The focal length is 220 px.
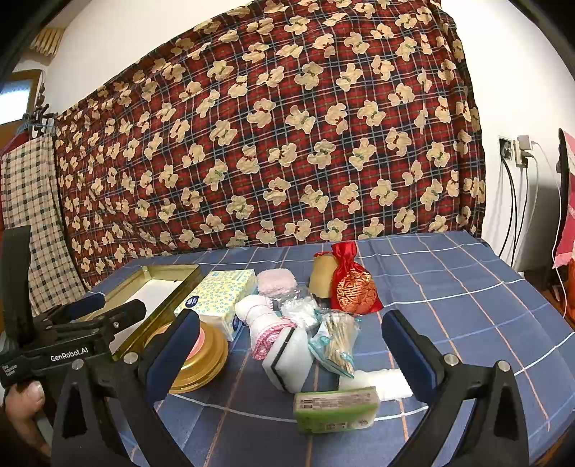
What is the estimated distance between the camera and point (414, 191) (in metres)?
0.507

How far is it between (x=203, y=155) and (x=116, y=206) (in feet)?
1.360

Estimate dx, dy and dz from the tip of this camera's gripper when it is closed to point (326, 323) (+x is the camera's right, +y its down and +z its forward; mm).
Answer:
(42, 55, 122)

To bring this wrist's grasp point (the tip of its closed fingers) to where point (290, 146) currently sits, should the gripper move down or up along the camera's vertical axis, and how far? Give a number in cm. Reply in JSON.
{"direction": "up", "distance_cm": 28.4}

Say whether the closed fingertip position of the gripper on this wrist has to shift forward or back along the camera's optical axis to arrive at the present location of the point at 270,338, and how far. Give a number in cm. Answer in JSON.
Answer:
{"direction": "forward", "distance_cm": 11.1}

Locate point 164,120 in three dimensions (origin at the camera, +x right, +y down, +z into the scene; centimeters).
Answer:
(-37.1, -37.4, 49.6)

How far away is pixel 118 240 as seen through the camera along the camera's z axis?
710 mm

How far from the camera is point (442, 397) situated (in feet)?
0.142

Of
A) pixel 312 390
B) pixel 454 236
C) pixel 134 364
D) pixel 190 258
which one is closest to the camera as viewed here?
pixel 134 364

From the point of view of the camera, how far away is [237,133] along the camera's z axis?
0.486 m

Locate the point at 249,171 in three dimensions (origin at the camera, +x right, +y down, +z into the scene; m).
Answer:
(-0.104, -0.193, 0.531)

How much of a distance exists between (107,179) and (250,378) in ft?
2.671

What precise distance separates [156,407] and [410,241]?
2.021 ft

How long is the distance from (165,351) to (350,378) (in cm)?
17.7

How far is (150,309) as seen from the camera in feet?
1.207

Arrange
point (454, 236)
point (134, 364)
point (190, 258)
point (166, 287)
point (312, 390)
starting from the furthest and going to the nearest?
point (190, 258)
point (454, 236)
point (166, 287)
point (312, 390)
point (134, 364)

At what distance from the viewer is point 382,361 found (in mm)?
219

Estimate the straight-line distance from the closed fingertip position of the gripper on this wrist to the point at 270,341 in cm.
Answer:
13.4

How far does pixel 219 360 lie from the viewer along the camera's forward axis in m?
0.215

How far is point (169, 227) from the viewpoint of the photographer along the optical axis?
2.038ft

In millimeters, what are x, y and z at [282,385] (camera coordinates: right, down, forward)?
(-8, 142, 195)

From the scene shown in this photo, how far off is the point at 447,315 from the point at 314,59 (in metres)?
0.595

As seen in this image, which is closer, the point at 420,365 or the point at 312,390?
the point at 420,365

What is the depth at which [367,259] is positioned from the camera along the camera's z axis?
1.529 feet

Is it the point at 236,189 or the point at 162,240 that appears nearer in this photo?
the point at 236,189

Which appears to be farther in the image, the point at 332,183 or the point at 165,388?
the point at 332,183

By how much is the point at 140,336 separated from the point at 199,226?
16.33 inches
